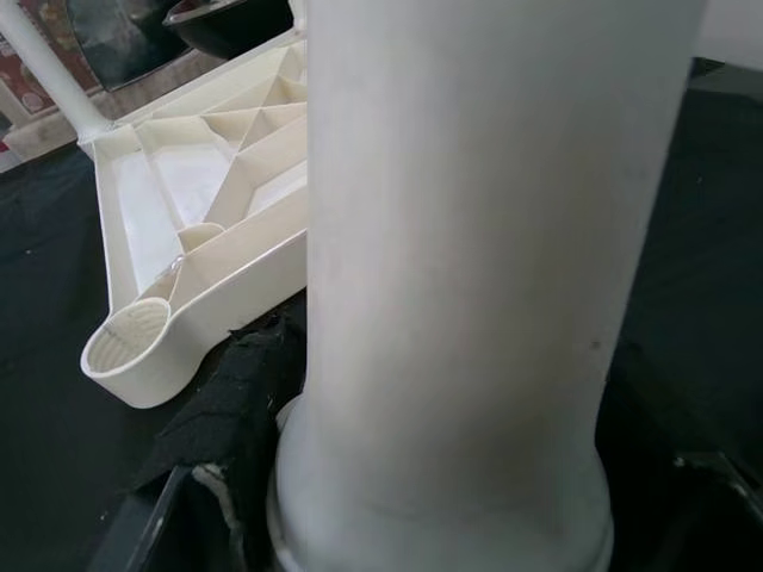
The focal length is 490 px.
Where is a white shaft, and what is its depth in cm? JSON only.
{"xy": [491, 134], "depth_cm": 5.0}
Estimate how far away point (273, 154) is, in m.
0.335
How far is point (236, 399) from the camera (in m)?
0.067
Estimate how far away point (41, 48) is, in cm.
43.7
